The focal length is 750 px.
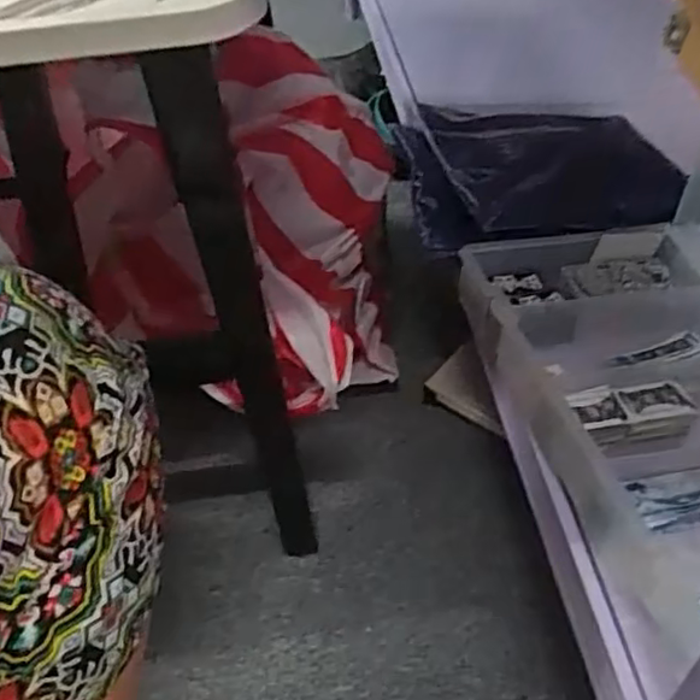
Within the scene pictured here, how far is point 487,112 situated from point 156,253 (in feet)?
1.257

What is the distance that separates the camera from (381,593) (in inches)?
25.97

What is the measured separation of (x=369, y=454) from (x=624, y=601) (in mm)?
352

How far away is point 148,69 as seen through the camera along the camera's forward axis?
1.745 ft

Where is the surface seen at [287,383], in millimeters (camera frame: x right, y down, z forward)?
(-48, 26, 574)

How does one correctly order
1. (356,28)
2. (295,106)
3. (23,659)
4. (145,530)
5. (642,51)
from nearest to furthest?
(23,659)
(145,530)
(295,106)
(642,51)
(356,28)

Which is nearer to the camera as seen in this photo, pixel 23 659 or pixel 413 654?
pixel 23 659

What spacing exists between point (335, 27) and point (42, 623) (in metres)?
1.339

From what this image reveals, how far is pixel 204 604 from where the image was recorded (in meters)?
0.667

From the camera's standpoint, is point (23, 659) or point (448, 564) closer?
point (23, 659)

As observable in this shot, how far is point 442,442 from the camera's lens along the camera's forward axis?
76.0 cm

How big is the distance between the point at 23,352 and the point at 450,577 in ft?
1.484

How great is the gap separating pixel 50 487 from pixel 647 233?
508 millimetres

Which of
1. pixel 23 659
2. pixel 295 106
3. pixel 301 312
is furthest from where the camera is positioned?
pixel 295 106

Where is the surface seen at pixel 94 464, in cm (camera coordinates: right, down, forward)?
(-11.6, 5.2, 34.4)

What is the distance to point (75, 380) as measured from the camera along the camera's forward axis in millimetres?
345

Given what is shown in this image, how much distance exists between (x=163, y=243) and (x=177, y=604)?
1.043ft

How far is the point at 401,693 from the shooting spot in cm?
60.0

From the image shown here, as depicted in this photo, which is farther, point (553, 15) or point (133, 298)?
point (553, 15)

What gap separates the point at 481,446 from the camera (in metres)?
0.747

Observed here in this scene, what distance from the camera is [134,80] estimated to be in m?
0.543

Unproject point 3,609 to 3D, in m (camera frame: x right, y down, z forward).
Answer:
(-0.146, 0.109, 0.321)

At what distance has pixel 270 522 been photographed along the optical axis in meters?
0.716
